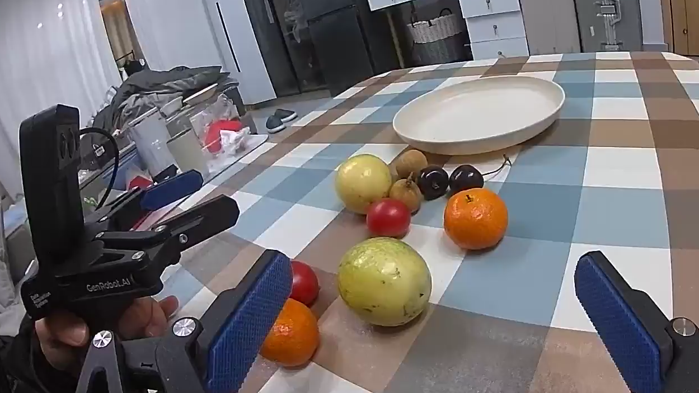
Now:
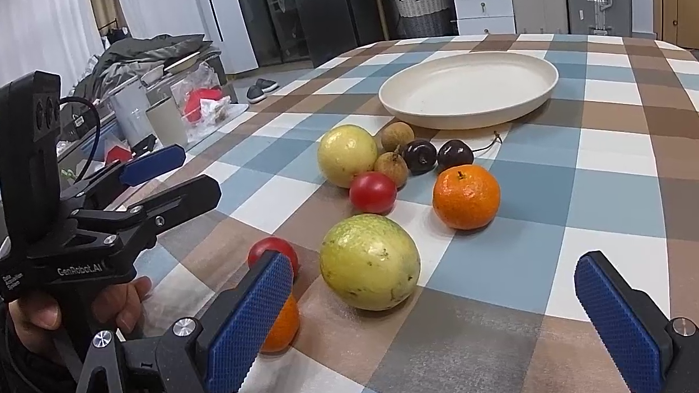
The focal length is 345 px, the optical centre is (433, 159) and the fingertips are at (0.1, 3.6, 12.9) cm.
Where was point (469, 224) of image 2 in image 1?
[478, 244]
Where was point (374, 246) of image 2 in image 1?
[387, 266]
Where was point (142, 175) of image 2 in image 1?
[163, 199]
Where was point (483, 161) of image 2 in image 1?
[493, 184]
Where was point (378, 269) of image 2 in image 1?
[391, 286]
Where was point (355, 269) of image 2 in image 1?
[369, 287]
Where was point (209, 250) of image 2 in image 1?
[233, 275]
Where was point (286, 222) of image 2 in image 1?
[307, 247]
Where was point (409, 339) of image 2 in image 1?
[422, 352]
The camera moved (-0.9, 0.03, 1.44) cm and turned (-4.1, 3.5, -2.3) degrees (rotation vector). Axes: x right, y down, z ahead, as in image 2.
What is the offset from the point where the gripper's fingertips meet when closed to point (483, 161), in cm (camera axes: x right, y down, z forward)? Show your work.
Same point in image 1: (493, 184)
Lens distortion: small
Corrected for the turn = (493, 184) rotated by (4.1, -3.5, 2.3) degrees = (471, 161)
Disparity in x = 471 - 483 = -12 px
Pixels from centre = 471 - 433 = 38 px
Depth = (focal length × move right - pixels from centre × move ahead) / disparity = (345 × (-0.9) - 38 × 1.44) / (-12) = (-310.5 - 54.72) / (-12) = -365.22 / (-12) = 30.4 cm
Right of the camera = (x - centre x) × depth / focal length = (483 - 433) × 30.4 / 345 = 4.4 cm
Down from the camera = (y - centre y) × depth / focal length = (161 - 159) × 30.4 / 345 = 0.2 cm
Offset = (right, down, depth) - fingertips = (4.4, 0.2, 30.4) - (0.1, 3.6, 12.9) = (4.3, -3.4, 17.5) cm
Between the fingers? no
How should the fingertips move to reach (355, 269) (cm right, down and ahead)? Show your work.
Same point in image 1: (369, 287)
Lens distortion: small
Corrected for the turn = (369, 287) rotated by (4.1, -3.5, 2.3) degrees = (344, 258)
Disparity in x = 344 - 355 = -11 px
Pixels from centre = 344 - 433 = -89 px
Depth = (focal length × move right - pixels from centre × move ahead) / disparity = (345 × (-0.9) - (-89) × 1.44) / (-11) = (-310.5 - (-128.16)) / (-11) = -182.34 / (-11) = 16.6 cm
Right of the camera ≈ -4.0 cm
Down from the camera ≈ 5.6 cm
Offset = (right, down, depth) - fingertips = (-4.0, 5.6, 16.6) - (0.1, 3.6, 12.9) = (-4.1, 2.0, 3.7) cm
Between the fingers? no
